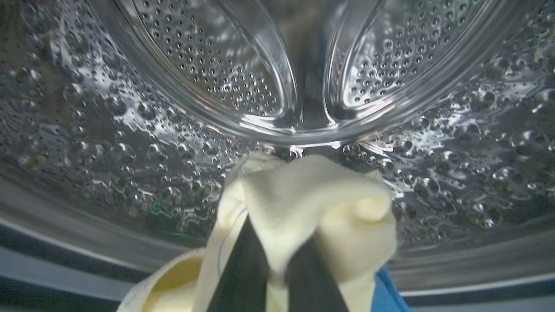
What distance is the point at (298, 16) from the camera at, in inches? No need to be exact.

10

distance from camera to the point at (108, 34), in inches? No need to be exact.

10

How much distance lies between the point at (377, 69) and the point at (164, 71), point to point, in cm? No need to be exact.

31

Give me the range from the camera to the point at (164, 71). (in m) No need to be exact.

0.32

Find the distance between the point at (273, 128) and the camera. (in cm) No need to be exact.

40

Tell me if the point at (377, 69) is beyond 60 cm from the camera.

no

